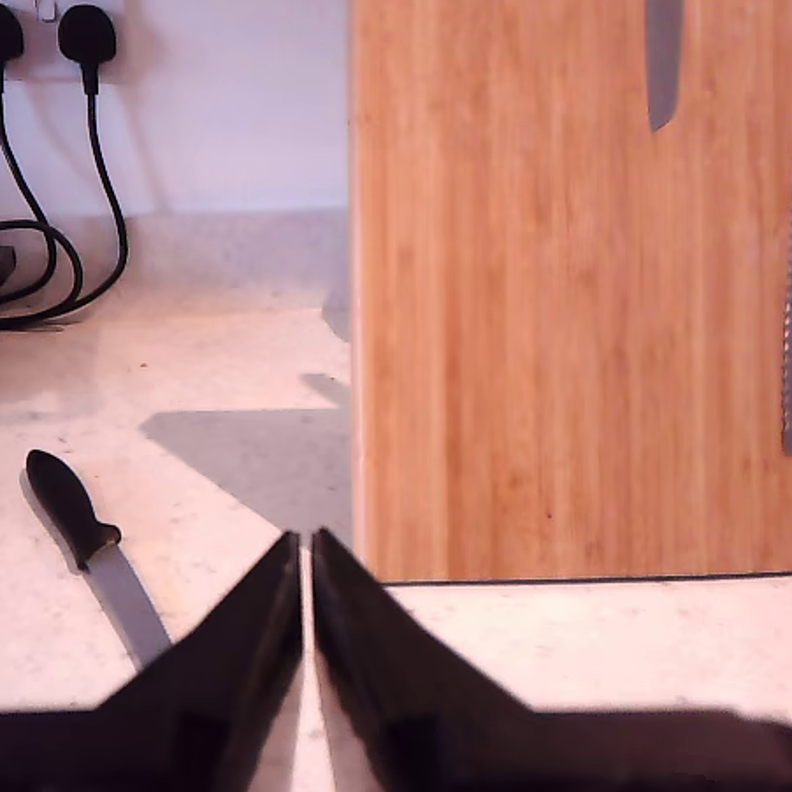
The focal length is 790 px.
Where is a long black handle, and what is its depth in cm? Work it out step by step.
Location: (62, 494)
Opposite edges: (50, 517), (85, 490)
Size in pixels = sqrt((85 - 50)^2 + (517 - 490)^2) = 44 px
Actual size ≈ 2.3 cm
Distance from the camera = focal length * actual size / size in pixels = 790 * 2.3 / 44 = 41.3 cm
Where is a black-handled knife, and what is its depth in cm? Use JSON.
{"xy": [93, 540], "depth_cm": 38.1}
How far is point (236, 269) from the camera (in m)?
0.80
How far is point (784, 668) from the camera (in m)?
0.31
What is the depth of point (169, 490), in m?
0.45
